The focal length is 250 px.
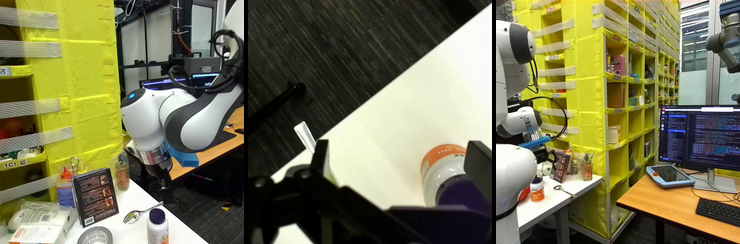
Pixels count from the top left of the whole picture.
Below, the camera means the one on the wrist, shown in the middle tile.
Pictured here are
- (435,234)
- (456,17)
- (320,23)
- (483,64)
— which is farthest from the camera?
(320,23)

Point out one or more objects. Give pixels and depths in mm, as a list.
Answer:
- bottle (441, 166): 232 mm

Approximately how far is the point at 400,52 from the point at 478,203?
92.8cm

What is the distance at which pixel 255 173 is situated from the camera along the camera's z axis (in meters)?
1.21

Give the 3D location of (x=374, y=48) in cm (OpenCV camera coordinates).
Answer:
(1.8, -31.2, 106.6)

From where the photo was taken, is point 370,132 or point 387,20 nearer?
point 370,132

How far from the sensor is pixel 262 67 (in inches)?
46.01

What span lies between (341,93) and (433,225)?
1.04m

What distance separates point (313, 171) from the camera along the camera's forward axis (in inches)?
4.59

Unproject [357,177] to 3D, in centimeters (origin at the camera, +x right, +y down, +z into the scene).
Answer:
(-1.6, 7.1, 31.7)

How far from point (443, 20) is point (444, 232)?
106.4 cm

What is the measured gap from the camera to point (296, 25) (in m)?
1.12

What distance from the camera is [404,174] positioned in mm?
307

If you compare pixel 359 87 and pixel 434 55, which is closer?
pixel 434 55

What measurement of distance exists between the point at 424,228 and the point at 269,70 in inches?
48.21

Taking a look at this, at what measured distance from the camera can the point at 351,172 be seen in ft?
1.04

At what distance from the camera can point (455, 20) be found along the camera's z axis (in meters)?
1.01

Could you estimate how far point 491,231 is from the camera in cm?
7.7
